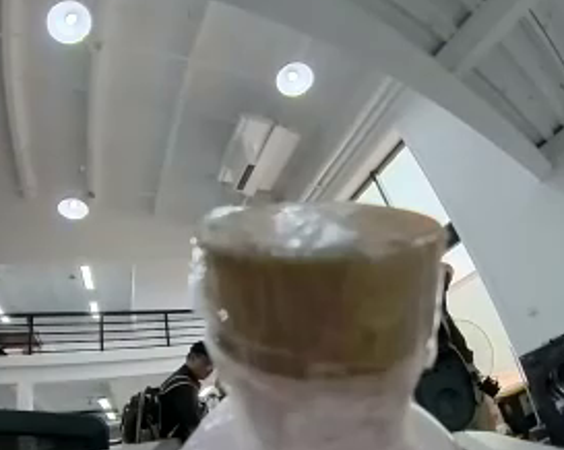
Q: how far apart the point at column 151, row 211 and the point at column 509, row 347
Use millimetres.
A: 7095 mm.
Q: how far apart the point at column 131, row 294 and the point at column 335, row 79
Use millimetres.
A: 5611 mm.
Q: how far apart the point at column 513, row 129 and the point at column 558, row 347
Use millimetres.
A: 1869 mm.
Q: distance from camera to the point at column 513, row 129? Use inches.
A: 86.4 in.
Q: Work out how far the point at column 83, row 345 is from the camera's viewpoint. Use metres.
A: 5.072 m.
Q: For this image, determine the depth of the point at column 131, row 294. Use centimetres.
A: 600.6 cm.
